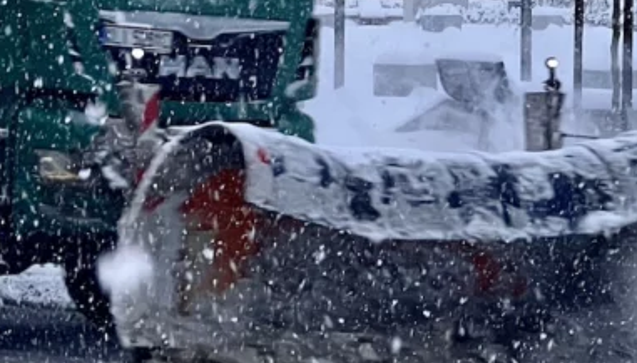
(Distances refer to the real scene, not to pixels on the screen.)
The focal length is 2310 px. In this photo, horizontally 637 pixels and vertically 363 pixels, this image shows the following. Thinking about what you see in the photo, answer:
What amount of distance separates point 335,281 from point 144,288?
0.85 m

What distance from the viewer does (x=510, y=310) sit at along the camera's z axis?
10532 millimetres

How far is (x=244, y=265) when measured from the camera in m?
9.70

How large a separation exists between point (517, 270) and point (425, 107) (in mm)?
12991

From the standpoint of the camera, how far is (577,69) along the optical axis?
74.6 feet

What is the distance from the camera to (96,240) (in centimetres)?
1028

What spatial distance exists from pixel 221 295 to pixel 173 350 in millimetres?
307

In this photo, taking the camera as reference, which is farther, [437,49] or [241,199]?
[437,49]

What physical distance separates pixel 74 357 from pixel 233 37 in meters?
1.66

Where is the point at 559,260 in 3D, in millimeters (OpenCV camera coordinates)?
(1087, 355, 10479)

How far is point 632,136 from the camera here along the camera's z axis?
35.2 feet

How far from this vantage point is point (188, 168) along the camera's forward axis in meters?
9.59

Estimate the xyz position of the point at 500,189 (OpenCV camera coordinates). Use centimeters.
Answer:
(79, 4, 1000)

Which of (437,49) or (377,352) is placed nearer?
(377,352)

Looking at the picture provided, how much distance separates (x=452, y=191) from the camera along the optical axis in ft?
32.3

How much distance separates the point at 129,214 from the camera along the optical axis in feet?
31.5

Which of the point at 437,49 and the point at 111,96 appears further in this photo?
the point at 437,49

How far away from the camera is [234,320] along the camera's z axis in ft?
31.8

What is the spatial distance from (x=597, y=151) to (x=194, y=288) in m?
2.05

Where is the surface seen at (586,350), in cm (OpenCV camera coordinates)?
(122, 77, 1059)

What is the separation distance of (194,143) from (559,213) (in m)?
1.71
